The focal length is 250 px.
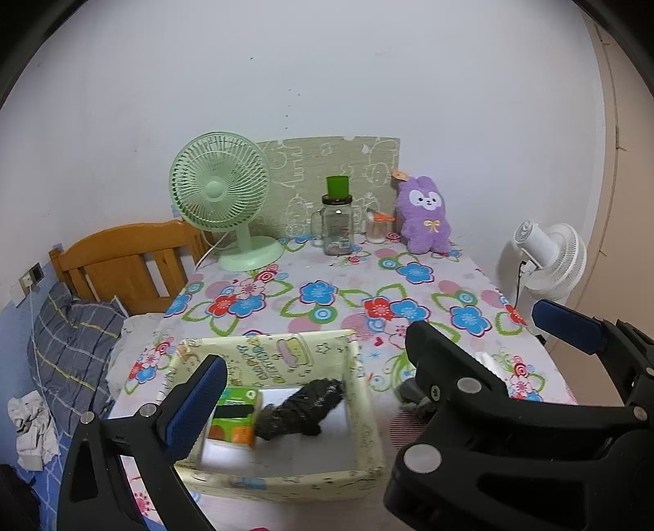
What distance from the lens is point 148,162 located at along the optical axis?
55.2cm

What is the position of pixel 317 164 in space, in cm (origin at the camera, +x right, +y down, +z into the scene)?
(-3.2, -32.8, 62.4)

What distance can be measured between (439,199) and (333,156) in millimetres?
307

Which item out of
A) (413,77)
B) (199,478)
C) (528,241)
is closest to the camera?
(199,478)

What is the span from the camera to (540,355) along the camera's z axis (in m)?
0.300

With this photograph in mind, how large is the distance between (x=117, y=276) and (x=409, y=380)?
1.027 meters

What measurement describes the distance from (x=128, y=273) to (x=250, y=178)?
2.231ft

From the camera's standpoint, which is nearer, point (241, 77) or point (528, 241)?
point (241, 77)

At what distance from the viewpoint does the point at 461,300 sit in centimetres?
44.1

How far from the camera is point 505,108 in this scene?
19.46 inches

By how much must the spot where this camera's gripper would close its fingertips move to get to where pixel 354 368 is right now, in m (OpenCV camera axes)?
(0.023, 0.041, 0.091)

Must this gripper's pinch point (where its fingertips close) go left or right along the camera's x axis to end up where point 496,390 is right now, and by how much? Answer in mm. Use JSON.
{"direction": "right", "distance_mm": 44}

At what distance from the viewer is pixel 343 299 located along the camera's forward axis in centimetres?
46.6

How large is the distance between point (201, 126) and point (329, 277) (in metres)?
0.553

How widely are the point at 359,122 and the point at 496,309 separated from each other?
558 mm

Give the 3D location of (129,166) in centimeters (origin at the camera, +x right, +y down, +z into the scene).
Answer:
(-64.1, -38.3, 54.4)

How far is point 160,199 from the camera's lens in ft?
2.048

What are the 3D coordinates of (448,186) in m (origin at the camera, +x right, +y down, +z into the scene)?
(0.359, -0.302, 0.658)

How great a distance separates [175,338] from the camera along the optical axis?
0.384 metres

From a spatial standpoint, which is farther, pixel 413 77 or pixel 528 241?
pixel 528 241

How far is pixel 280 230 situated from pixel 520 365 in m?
0.679

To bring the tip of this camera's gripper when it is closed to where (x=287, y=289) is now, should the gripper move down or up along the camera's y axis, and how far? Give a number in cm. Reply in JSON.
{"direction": "up", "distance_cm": 2.8}

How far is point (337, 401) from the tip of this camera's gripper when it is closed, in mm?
158

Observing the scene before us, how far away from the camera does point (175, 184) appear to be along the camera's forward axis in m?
0.416

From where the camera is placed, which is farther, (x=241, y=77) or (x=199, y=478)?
(x=241, y=77)

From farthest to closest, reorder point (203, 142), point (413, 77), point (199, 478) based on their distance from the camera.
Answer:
point (413, 77) → point (203, 142) → point (199, 478)

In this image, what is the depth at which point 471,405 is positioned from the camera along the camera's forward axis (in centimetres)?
4.7
